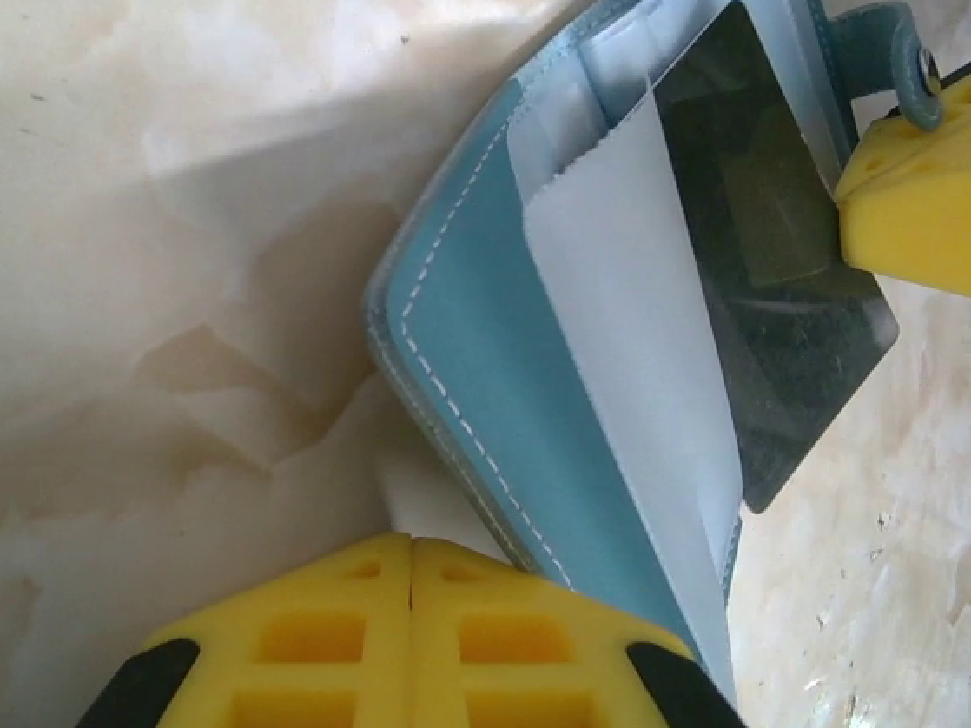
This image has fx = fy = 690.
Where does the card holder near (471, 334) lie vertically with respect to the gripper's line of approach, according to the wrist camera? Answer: 3.6 cm up.
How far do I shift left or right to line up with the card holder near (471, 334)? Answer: 0.7 cm right.
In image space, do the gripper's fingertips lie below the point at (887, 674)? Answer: No.
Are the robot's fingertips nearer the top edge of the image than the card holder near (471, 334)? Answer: No.
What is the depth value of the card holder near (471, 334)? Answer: 8.0 cm.
